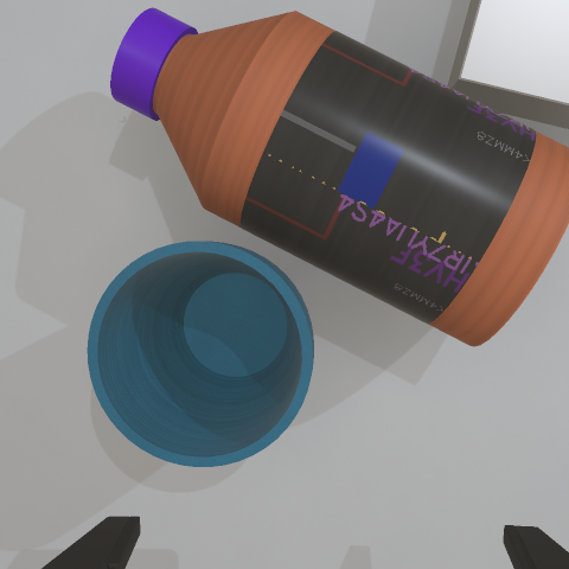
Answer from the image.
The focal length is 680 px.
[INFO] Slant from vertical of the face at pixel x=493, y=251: 77°
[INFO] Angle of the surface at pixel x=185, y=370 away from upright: 16°
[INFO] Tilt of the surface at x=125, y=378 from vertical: 3°
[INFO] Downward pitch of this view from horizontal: 83°
